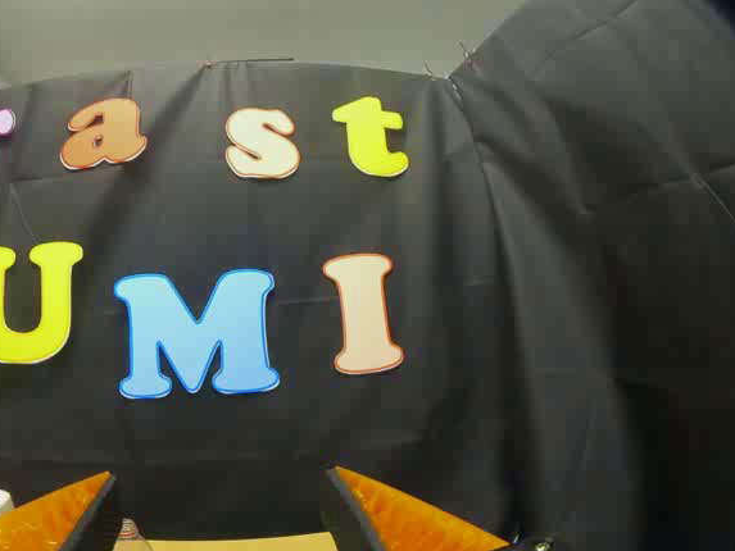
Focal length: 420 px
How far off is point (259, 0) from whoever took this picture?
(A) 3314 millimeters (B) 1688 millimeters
(B)
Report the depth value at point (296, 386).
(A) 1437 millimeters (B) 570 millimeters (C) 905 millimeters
(C)
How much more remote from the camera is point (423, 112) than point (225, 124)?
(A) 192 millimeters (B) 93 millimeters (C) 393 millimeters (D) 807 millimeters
(A)
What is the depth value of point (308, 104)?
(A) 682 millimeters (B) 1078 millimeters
(B)
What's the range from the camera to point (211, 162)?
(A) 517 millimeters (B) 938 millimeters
(B)
